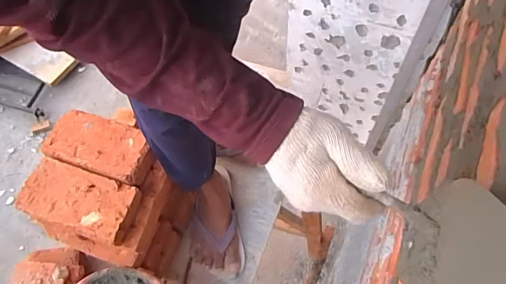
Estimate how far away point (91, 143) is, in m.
0.712
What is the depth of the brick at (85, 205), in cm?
70.0
